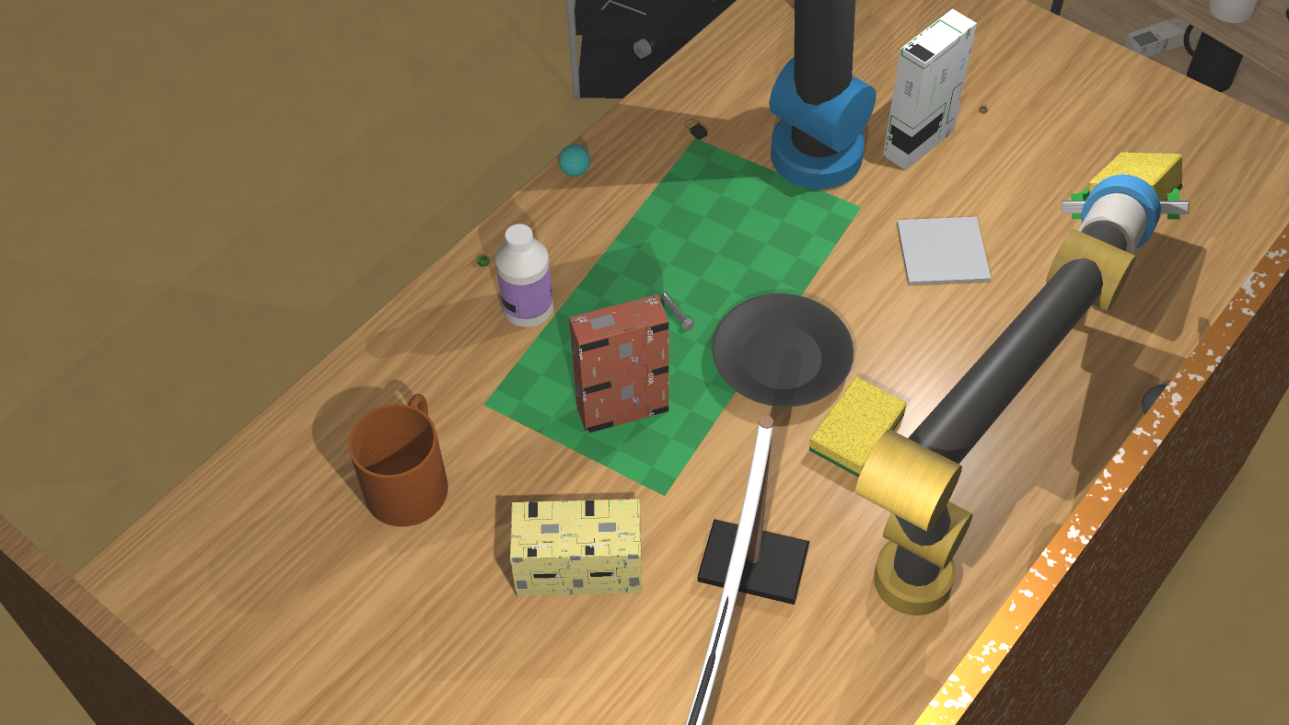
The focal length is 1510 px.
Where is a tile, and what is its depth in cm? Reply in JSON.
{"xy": [943, 250], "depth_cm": 179.4}
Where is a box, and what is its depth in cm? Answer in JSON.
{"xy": [928, 88], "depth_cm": 178.2}
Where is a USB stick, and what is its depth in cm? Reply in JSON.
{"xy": [696, 130], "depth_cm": 191.2}
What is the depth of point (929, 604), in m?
1.500
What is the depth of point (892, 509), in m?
1.211
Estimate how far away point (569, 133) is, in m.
2.861
